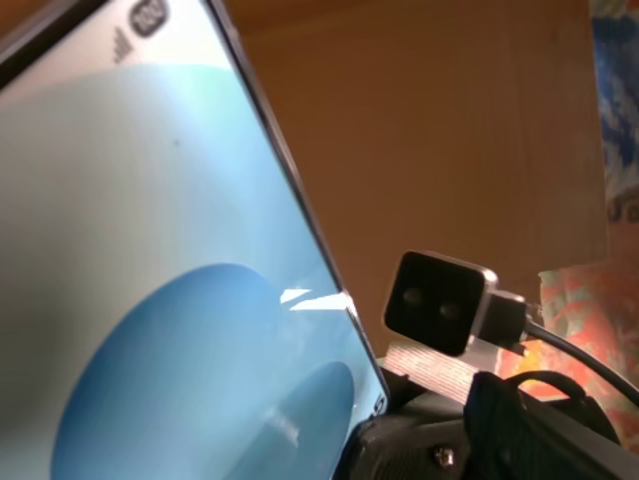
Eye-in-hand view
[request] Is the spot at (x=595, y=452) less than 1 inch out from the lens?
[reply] no
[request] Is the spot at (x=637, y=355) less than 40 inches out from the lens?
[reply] no
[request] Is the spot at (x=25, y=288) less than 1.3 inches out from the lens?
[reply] no
